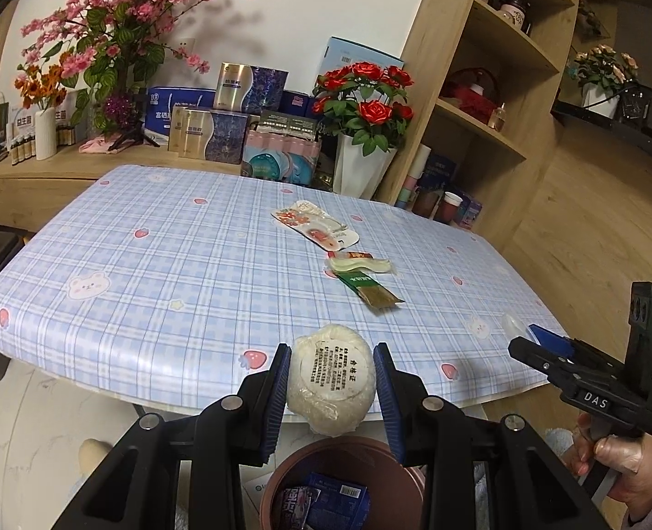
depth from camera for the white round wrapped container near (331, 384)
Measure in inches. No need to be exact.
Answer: 4in
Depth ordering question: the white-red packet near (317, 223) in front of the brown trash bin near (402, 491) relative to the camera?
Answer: no
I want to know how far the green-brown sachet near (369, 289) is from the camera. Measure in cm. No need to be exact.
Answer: 41cm
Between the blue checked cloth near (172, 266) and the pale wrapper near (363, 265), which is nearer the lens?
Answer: the blue checked cloth
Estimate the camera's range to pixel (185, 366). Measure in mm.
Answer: 244mm
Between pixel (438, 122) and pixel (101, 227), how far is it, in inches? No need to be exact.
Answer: 45in
